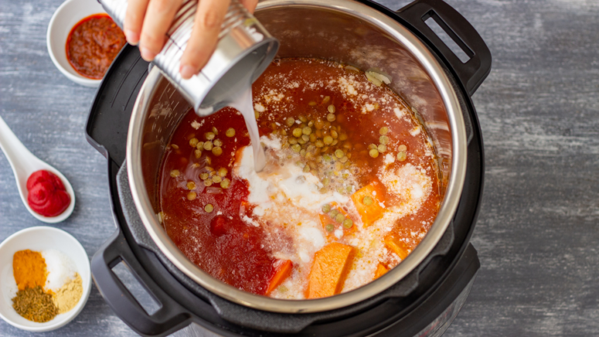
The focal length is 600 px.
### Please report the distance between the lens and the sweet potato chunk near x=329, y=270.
17.1 in

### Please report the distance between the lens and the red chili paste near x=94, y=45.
22.2 in

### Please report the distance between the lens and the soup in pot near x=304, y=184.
18.4 in

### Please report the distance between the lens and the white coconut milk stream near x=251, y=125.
16.6 in

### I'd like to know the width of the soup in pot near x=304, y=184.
8.7 in

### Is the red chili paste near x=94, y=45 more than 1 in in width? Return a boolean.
true

